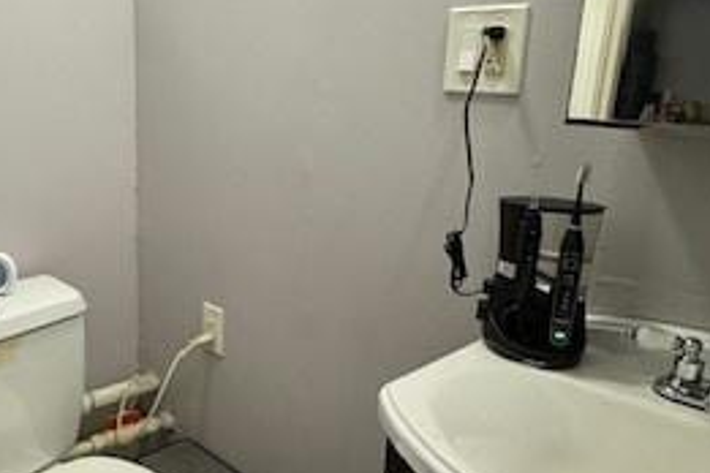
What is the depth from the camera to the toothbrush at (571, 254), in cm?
93.6
